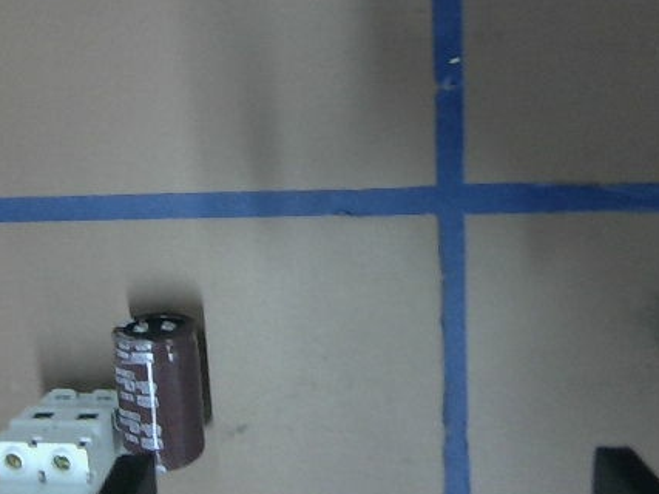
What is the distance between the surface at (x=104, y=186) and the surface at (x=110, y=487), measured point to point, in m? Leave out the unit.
0.168

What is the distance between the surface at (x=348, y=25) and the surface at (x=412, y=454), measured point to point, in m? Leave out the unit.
0.169

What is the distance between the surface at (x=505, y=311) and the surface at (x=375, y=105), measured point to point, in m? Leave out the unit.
0.091

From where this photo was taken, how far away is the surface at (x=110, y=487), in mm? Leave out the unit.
132

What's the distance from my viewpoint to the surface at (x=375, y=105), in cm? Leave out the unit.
25.8

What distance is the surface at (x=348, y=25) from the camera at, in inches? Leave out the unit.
9.9

